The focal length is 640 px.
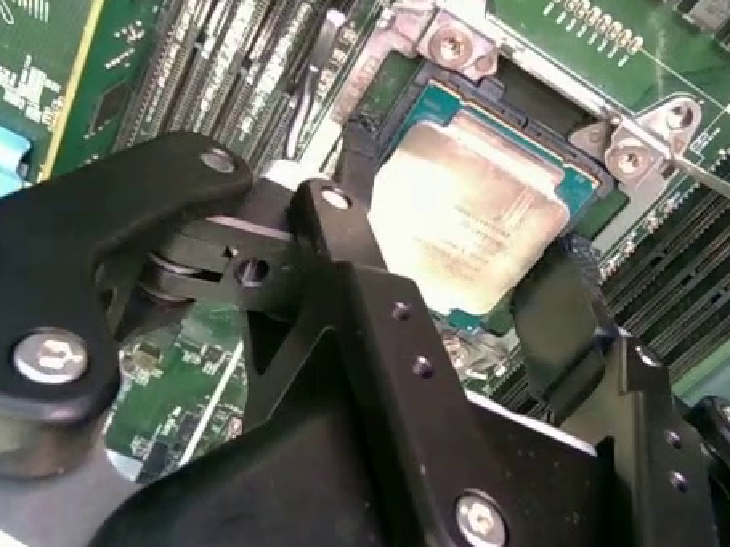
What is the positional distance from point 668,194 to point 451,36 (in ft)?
0.211

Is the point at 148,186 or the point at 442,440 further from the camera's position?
the point at 148,186

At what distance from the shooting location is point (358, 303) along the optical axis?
0.083 metres

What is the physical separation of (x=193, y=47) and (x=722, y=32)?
0.108 m

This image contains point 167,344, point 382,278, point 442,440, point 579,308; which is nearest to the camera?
point 442,440

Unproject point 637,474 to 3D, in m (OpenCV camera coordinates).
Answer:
(0.036, 0.027, 0.082)

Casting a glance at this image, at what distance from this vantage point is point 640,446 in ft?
0.285

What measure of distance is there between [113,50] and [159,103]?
1.03 inches

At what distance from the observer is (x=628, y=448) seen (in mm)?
88

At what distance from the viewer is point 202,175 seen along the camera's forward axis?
101 mm

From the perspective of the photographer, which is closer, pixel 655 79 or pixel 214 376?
pixel 655 79

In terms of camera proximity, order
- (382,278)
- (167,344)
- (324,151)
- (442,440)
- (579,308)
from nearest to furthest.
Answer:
(442,440)
(382,278)
(579,308)
(324,151)
(167,344)

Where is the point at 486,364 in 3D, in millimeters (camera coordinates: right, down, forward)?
(34, 26, 177)

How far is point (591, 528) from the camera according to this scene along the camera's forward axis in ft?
0.253

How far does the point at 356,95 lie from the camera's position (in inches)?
5.44

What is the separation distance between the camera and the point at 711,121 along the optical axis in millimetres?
133

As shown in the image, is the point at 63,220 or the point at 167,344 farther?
the point at 167,344

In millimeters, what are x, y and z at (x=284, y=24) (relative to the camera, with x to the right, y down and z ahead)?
(-16, -51, 131)

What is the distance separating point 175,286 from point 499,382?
108 mm

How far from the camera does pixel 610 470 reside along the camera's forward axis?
0.087 meters

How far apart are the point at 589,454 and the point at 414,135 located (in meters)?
0.075

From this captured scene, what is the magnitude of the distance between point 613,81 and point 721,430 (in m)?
0.073

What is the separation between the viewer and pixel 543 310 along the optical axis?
140 mm
